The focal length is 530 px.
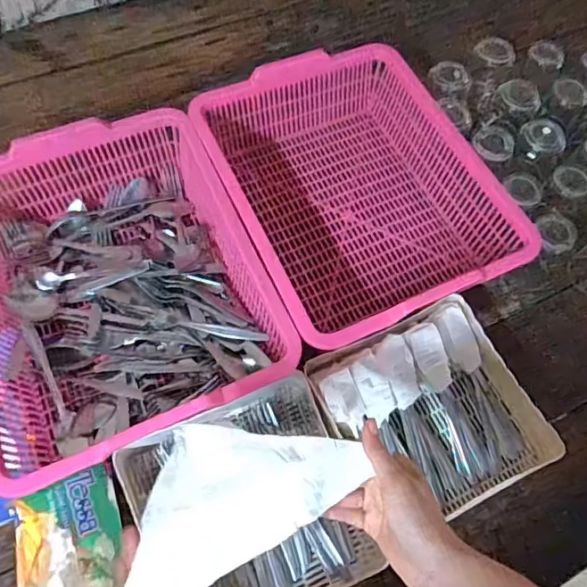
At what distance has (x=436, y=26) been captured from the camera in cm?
86.8

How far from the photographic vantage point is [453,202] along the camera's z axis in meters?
0.71

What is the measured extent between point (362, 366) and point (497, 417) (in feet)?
0.57

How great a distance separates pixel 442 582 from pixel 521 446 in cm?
29.6

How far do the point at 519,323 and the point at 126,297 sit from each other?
0.50 m

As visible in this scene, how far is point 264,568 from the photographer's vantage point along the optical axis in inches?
21.71

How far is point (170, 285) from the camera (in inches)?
26.20

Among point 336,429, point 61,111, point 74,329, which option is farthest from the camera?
point 61,111

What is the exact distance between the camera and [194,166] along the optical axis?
2.222 ft

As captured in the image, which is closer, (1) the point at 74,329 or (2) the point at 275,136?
(1) the point at 74,329

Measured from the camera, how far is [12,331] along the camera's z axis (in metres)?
0.64

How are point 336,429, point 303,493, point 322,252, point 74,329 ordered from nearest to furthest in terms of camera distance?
point 303,493 → point 336,429 → point 74,329 → point 322,252

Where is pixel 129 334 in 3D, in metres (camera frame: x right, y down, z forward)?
(-0.192, 0.048, 0.640)

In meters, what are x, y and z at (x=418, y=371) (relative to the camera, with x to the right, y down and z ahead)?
(0.143, 0.089, 0.604)

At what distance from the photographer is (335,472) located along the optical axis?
0.40m

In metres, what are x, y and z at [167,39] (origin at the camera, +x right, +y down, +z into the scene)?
(-0.212, -0.428, 0.898)

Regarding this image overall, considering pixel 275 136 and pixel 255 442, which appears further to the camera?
pixel 275 136

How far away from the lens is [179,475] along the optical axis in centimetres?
43.0

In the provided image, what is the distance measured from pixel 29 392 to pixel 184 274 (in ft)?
0.71

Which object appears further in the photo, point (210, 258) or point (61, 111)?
point (61, 111)

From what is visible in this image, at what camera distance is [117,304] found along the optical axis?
645 millimetres

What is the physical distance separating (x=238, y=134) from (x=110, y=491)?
46.6 cm

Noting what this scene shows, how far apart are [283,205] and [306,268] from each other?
9.9cm
